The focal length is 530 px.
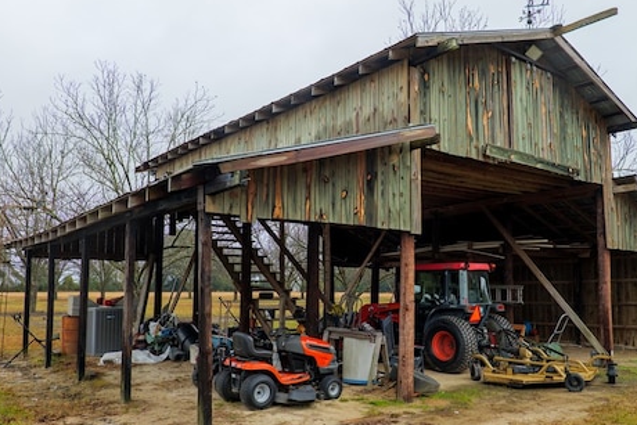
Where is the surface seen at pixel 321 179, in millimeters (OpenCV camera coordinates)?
(57, -435, 7021)

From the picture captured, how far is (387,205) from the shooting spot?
285 inches

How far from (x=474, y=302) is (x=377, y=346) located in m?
2.78

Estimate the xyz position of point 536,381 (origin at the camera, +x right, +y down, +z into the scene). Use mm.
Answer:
(3370, 2606, 7759)

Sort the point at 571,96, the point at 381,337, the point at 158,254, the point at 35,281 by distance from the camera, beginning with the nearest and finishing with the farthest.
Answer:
the point at 381,337
the point at 571,96
the point at 158,254
the point at 35,281

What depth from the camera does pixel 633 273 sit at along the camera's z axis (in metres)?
13.3

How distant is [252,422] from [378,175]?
11.7 ft

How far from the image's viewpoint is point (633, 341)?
13.0 m

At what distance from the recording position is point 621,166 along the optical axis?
2224 centimetres

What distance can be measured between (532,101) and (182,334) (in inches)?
333

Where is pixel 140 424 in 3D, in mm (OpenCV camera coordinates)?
(-2049, 2454, 6125)

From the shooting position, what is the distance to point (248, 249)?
431 inches

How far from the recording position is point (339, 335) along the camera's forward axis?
8.43 meters

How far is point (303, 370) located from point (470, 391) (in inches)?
103

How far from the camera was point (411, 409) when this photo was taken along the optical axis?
665 cm

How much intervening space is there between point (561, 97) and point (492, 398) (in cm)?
579

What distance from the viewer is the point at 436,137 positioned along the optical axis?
23.9 ft

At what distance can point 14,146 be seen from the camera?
20.9m

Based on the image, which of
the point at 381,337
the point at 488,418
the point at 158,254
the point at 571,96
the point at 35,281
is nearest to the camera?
the point at 488,418

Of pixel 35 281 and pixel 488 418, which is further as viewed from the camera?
pixel 35 281

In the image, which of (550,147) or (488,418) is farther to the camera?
(550,147)

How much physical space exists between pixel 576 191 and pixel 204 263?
26.5ft

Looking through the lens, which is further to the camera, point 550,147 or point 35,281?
point 35,281
